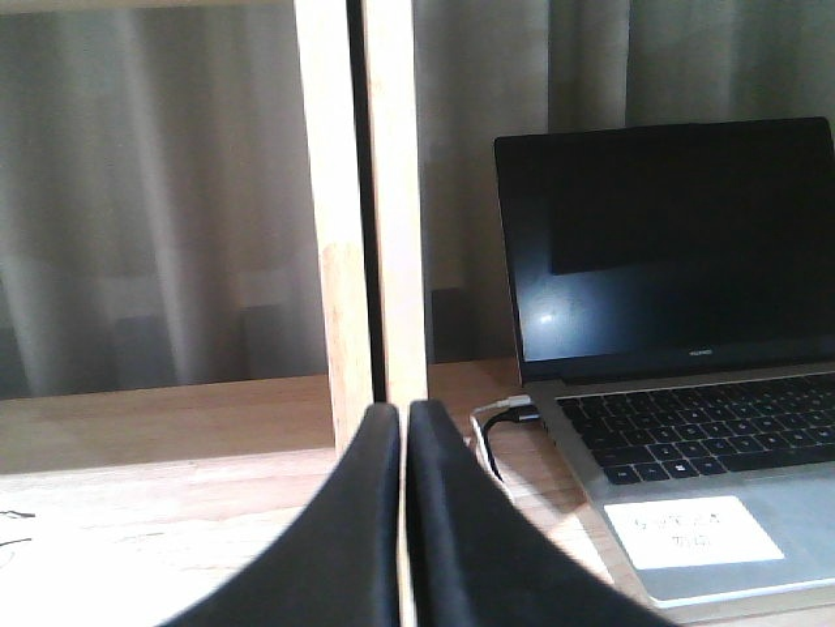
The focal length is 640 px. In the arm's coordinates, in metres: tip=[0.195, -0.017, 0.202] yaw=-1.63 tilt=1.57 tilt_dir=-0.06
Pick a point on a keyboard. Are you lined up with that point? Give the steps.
Keyboard: pixel (775, 423)
Spot straight below the gripper: (403, 446)
Gap right in the image ~ 0.254 m
Gap up in the image ~ 0.276 m
Image right, in the arm's axes = (cos(yaw), sin(yaw)) = (cos(-1.63), sin(-1.63)) = (-0.059, -0.998)
Image up, in the arm's axes = (-sin(yaw), cos(yaw)) = (0.998, -0.059)
Move = gap right * image right + gap up * image up = 0.254 * (-0.059, -0.998) + 0.276 * (0.998, -0.059) = (0.260, -0.270) m
New position = tip + move = (0.195, -0.017) + (0.260, -0.270) = (0.455, -0.287) m
Length of the move = sqrt(0.260**2 + (-0.270)**2) = 0.375 m
Lined up (within 0.02 m)? 0.375 >= 0.02, so no
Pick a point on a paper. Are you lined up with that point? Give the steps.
Paper: pixel (685, 532)
Spot straight below the gripper: (403, 446)
Gap right in the image ~ 0.150 m
Gap up in the image ~ 0.178 m, ignoring height (the point only appears below the landing spot because of the viewpoint)
Image right, in the arm's axes = (cos(yaw), sin(yaw)) = (cos(-1.63), sin(-1.63)) = (-0.059, -0.998)
Image up, in the arm's axes = (-sin(yaw), cos(yaw)) = (0.998, -0.059)
Move = gap right * image right + gap up * image up = 0.150 * (-0.059, -0.998) + 0.178 * (0.998, -0.059) = (0.169, -0.160) m
New position = tip + move = (0.195, -0.017) + (0.169, -0.160) = (0.364, -0.177) m
Length of the move = sqrt(0.169**2 + (-0.160)**2) = 0.233 m
Lined up (within 0.02 m)? 0.233 >= 0.02, so no
